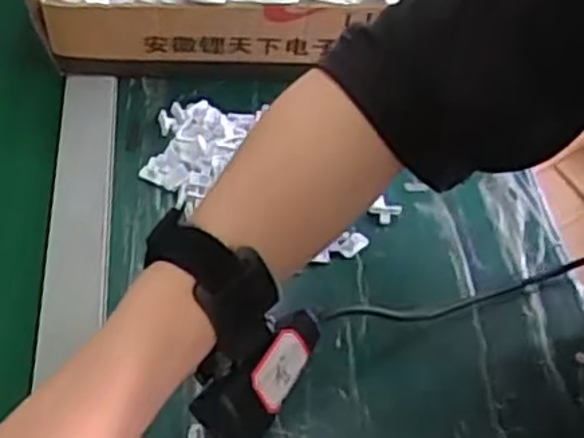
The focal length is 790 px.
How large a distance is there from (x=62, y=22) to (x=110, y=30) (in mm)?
37

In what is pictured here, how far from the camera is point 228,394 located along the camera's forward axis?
1.192ft

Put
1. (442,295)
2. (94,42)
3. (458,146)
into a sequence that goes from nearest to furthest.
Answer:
(458,146) < (442,295) < (94,42)

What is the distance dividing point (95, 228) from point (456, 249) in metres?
0.243

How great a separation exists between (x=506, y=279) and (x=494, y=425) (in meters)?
0.105

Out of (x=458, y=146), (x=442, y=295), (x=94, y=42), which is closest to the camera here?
(x=458, y=146)

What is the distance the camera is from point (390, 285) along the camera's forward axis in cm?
53.5

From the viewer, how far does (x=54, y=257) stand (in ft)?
1.689

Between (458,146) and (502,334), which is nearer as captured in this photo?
(458,146)

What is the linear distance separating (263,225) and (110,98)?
294mm

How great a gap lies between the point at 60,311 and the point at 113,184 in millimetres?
107

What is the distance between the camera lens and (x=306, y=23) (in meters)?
0.593

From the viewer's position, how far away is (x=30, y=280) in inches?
30.02

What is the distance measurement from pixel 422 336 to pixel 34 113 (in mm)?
370

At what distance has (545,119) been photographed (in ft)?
1.325

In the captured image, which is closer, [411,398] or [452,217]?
[411,398]

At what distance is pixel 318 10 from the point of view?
0.584m

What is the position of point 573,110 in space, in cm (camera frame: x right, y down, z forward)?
(12.9, -5.2, 39.7)

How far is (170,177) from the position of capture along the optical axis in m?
0.564

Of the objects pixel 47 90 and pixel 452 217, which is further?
pixel 47 90

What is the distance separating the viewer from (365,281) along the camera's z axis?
53.2cm

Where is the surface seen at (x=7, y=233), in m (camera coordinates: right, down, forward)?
(-0.272, 0.015, 0.731)

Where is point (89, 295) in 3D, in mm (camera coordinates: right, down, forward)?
(-132, 50, 507)
